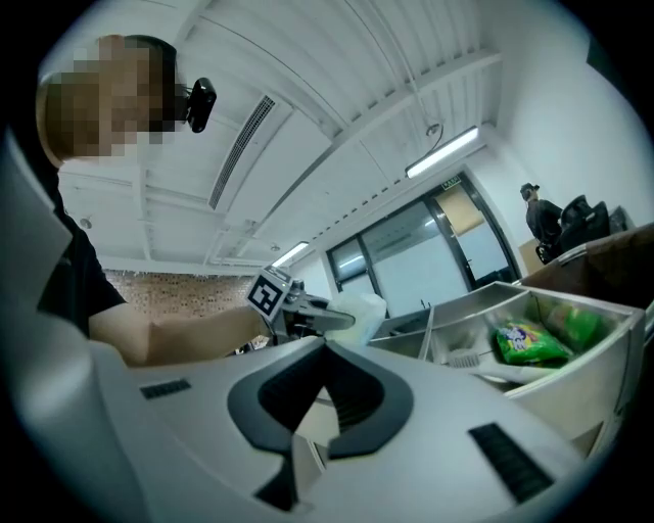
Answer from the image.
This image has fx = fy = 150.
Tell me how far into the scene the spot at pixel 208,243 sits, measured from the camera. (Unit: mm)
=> 2728 mm from the camera.
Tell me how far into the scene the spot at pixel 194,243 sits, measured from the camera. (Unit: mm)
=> 2536 mm from the camera.
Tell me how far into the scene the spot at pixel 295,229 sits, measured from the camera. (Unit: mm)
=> 3292 mm from the camera.
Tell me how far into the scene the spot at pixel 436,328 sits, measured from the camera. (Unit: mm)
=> 247 mm from the camera.
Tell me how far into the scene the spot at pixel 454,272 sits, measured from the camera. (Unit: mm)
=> 2393 mm from the camera.
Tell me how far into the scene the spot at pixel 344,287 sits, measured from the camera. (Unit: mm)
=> 3774 mm from the camera.
